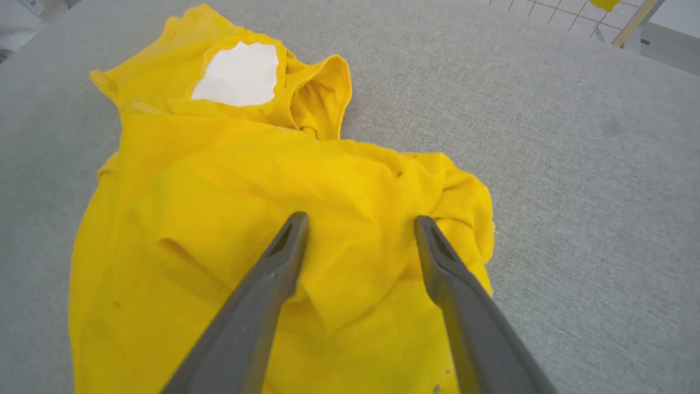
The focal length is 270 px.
[request] The point at [344, 98] or the point at [110, 303]: which one is farther away from the camera?
[reply] The point at [344, 98]
[request] Distance of the point at [631, 22] from the lens? Report lengths in cm.
[reply] 54.1 cm
[request] Estimate how far from the lens the point at [124, 300] is. Report lengths in cm.
[reply] 12.6 cm
[request] Give the depth of the point at [216, 169] relative to the camera. Report lengths in cm.
[reply] 11.7 cm
[request] Find the distance between the point at [508, 17] and the camera. Report lengths in cm.
[reply] 24.7 cm
[request] Determine whether the point at [342, 312] is positioned at a distance of less than 15 cm from the camera. (Y/N)
[reply] Y
